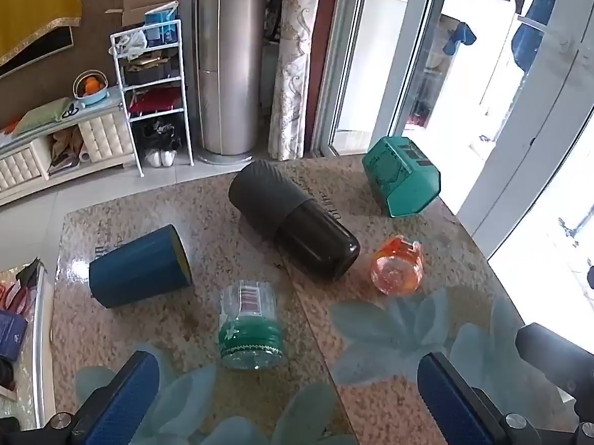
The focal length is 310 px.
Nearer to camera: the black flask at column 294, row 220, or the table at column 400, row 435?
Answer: The table.
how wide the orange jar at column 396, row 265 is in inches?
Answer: 2.5 inches.
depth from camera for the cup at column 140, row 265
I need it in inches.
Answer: 12.1 inches.
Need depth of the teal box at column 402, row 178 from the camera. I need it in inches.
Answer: 15.9 inches.
